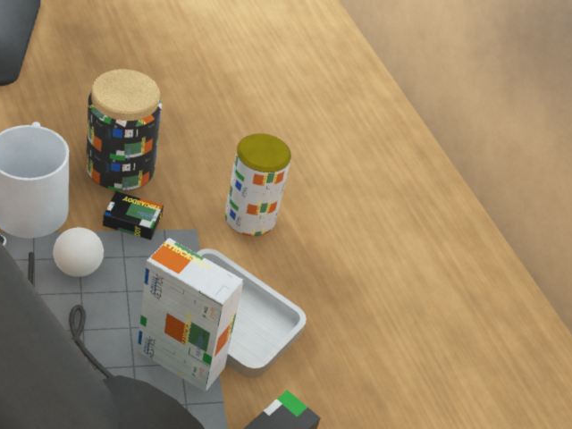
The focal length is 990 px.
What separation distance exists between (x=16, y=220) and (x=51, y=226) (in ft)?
0.142

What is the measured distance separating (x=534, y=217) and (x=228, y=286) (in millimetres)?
466

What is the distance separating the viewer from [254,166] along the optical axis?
45.62 inches

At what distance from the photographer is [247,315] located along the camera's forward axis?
115.4 cm

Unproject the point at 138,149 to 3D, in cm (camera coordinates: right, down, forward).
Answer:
(-18.0, -7.9, 120.9)

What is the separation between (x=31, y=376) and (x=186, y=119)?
0.790 m

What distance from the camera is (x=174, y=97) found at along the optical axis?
1400 mm

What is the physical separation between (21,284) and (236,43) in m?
0.930

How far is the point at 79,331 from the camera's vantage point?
43.19 inches

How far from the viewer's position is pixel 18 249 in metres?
1.167

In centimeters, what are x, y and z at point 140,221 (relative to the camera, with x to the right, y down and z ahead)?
(-17.6, 0.8, 120.1)

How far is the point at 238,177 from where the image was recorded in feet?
3.887

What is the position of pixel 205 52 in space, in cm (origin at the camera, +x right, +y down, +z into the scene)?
(-12.1, -24.3, 148.1)

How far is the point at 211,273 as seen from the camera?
988 mm

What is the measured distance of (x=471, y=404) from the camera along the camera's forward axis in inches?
44.41

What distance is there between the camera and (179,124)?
136.4 cm

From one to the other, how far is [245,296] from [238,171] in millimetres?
149
